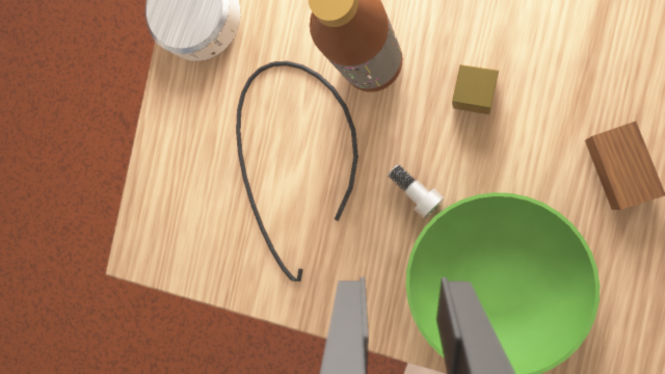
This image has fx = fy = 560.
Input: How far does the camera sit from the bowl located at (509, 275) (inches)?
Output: 18.3
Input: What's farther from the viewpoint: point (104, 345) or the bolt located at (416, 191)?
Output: point (104, 345)
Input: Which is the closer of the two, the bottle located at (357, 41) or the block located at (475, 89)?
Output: bottle
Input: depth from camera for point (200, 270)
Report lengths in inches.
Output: 21.1
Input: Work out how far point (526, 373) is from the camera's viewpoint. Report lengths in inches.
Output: 16.8
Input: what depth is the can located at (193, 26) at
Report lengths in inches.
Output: 20.0
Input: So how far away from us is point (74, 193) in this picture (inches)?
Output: 65.1
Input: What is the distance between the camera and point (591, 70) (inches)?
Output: 18.1
